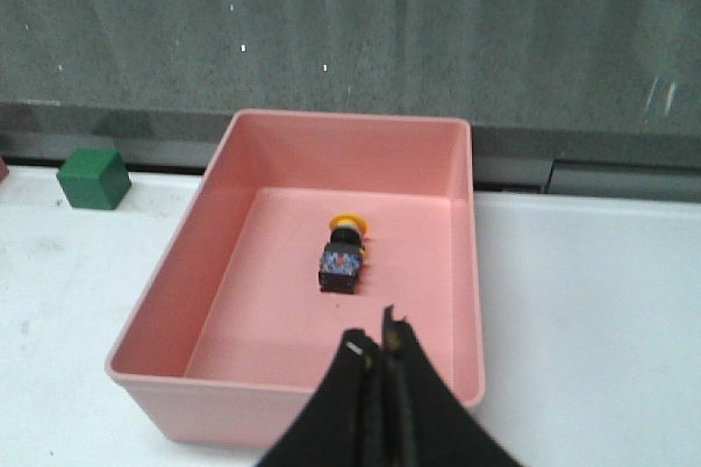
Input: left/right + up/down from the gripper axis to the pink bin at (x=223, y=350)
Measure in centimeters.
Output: Left: 12.7 cm and down: 20.6 cm
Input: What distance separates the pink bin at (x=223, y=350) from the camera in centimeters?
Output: Around 48.4 cm
